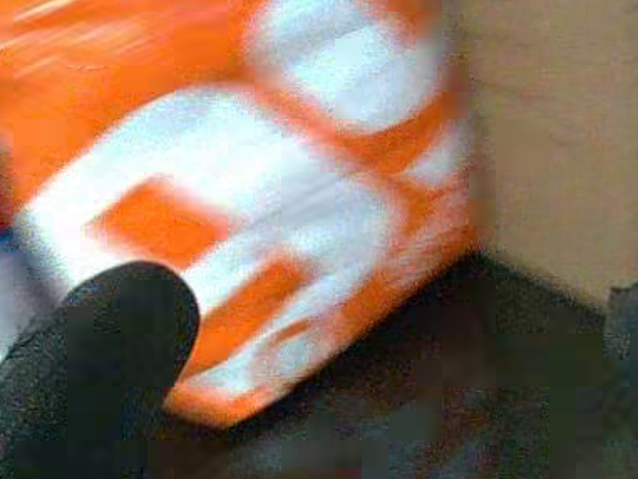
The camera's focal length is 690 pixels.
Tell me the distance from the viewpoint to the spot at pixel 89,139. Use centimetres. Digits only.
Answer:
36.2
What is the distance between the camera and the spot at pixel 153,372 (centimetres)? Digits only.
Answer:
8.8
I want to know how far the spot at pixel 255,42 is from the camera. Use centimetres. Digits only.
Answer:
37.0
